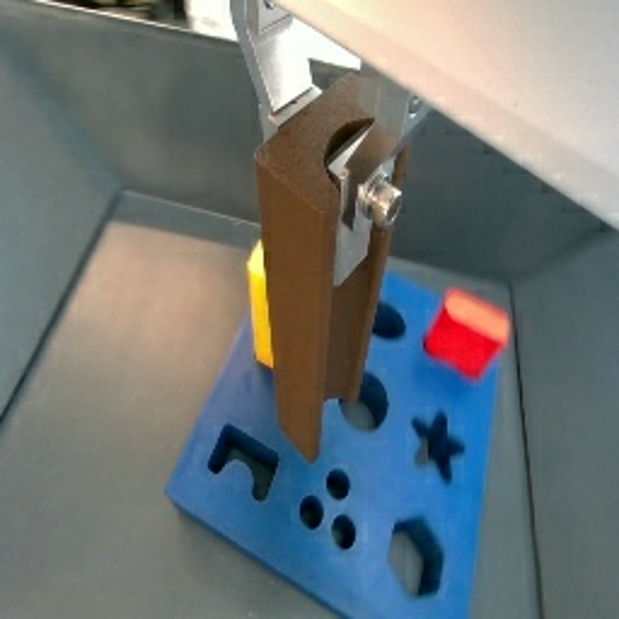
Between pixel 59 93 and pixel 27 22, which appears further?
pixel 59 93

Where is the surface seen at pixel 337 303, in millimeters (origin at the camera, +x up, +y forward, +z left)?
(2, 177, -16)

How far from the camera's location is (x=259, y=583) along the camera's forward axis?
1.012 ft

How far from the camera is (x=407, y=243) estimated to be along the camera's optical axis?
44.3 cm

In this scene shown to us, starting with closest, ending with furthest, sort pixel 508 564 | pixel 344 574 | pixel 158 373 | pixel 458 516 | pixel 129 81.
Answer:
pixel 344 574, pixel 458 516, pixel 508 564, pixel 158 373, pixel 129 81

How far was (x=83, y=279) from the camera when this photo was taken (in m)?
0.418

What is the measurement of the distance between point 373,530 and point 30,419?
1.053ft

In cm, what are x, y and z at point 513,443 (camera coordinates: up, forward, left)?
(-9.9, 36.8, -20.8)

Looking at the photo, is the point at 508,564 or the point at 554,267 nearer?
the point at 508,564

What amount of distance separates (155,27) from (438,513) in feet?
1.386

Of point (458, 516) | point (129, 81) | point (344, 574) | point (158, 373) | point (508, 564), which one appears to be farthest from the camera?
point (129, 81)

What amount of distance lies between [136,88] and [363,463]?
37.0 centimetres

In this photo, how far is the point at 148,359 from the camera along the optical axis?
15.12 inches

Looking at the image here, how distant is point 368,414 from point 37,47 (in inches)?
17.92

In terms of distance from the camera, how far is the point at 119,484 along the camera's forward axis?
13.12 inches

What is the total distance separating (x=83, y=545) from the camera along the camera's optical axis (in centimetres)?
31.2

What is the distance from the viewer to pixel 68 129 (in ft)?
1.438

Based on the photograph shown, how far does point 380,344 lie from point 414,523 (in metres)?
0.116

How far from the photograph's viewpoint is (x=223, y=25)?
409 millimetres

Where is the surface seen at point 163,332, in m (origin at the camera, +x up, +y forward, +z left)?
(-0.018, 0.397, 0.147)

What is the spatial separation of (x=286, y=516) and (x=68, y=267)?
31.5 cm

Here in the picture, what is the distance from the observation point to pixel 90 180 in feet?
1.468
